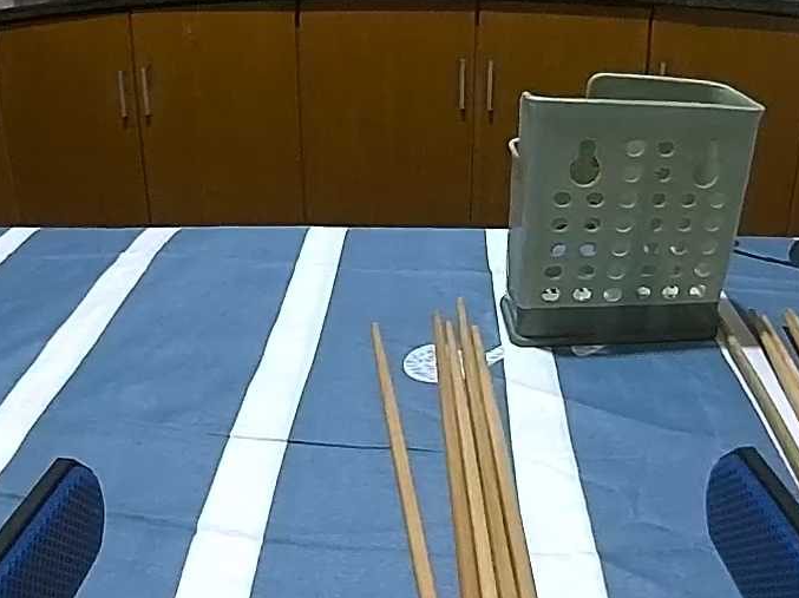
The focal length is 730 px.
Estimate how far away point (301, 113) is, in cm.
156.5
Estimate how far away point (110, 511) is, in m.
0.278
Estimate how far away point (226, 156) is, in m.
1.609
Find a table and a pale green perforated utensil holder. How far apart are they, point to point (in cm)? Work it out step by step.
Table: at (174, 383), depth ≈ 36.8 cm
Pale green perforated utensil holder: at (628, 212), depth ≈ 37.7 cm
Offset in the image plane ≈ 25.8 cm
Depth offset = 37.7 - 36.8 = 0.9 cm
Total distance = √(offset in the image plane² + depth offset²) = √(25.8² + 0.9²) = 25.8 cm
